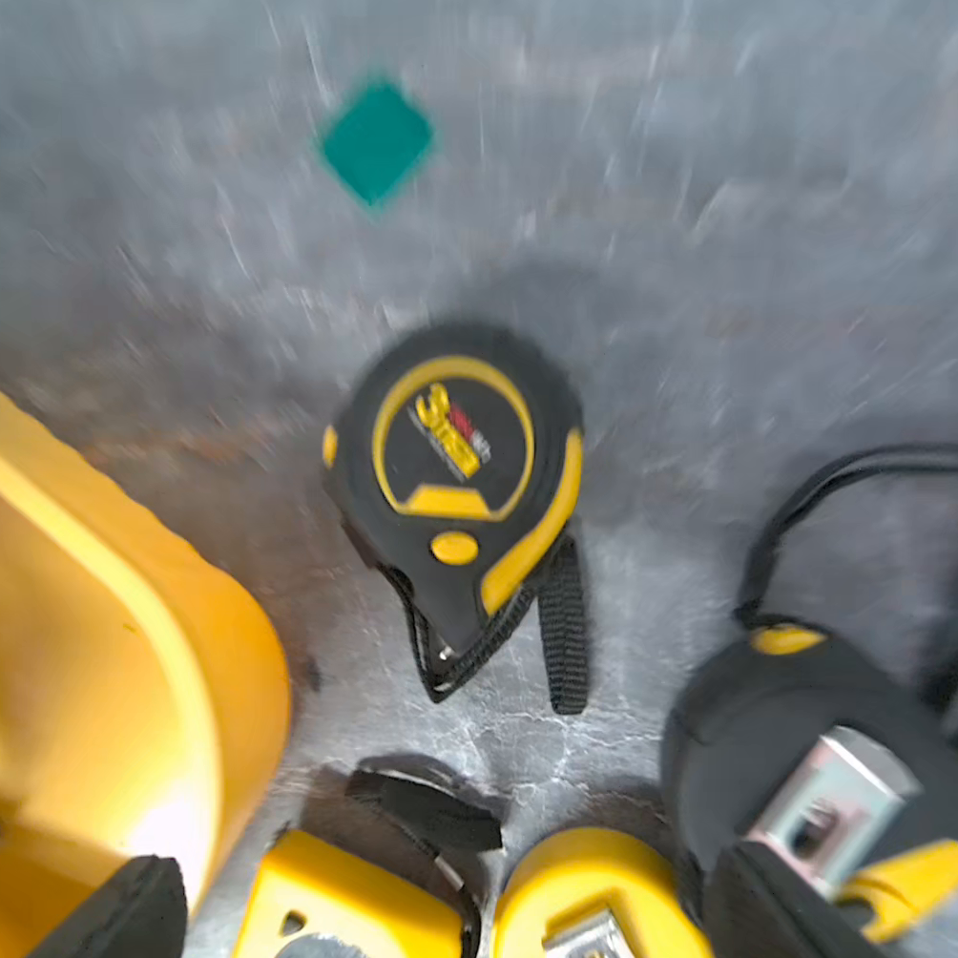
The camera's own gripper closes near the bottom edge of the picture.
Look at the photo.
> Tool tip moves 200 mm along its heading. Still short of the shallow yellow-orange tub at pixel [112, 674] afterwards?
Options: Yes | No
No
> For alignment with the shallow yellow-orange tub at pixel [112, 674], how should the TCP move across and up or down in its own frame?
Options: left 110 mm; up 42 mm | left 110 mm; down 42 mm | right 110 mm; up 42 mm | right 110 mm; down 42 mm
left 110 mm; down 42 mm
